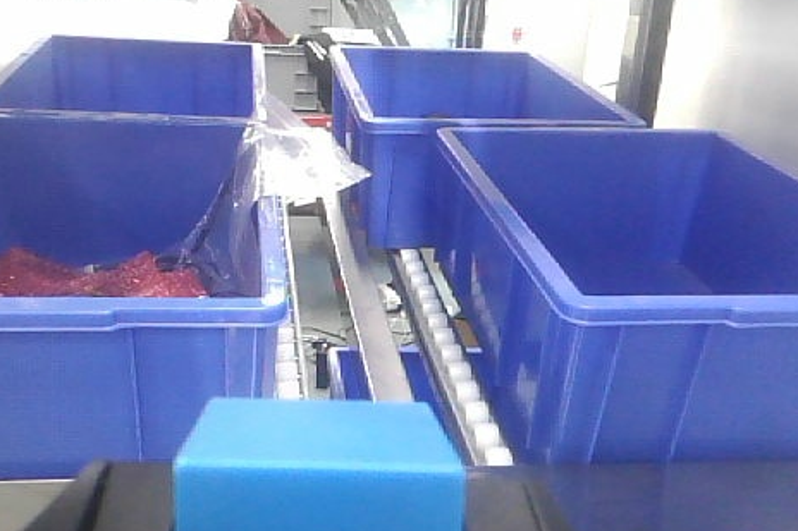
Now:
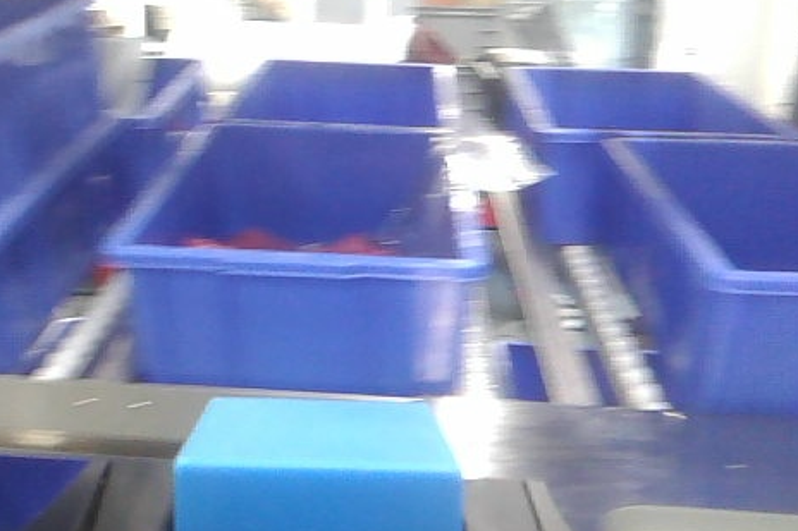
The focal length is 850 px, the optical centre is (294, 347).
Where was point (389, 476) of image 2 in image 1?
moved
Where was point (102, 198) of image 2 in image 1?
out of view
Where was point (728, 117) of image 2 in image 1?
[564, 102]
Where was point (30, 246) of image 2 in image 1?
out of view
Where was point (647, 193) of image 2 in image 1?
[481, 196]
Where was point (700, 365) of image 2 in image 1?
[551, 409]
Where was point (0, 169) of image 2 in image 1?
out of view
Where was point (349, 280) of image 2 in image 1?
[110, 331]
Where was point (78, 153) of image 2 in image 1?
out of view
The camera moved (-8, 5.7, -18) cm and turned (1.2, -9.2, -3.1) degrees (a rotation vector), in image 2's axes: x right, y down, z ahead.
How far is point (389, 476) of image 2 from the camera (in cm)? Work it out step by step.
Match in image 1: it moved, so can't triangulate
Depth ~ 9.6 cm
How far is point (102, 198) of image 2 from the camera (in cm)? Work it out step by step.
Match in image 1: out of view, so can't triangulate
Depth ~ 116.3 cm
